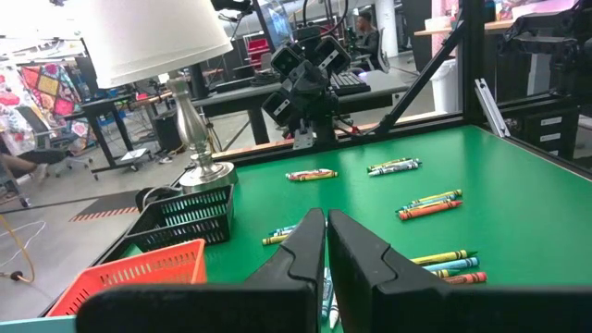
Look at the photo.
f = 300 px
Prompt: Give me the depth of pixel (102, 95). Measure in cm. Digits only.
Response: 420.0

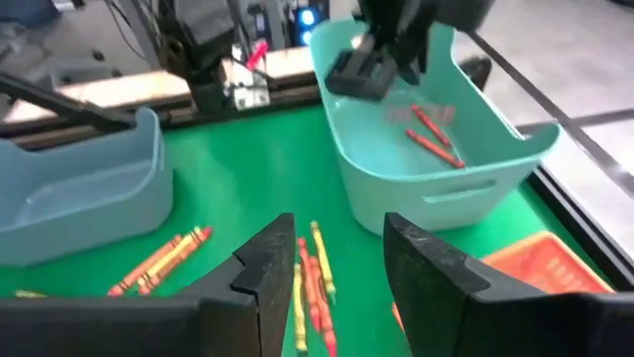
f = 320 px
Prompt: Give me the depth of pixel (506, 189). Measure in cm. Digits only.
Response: 27.9

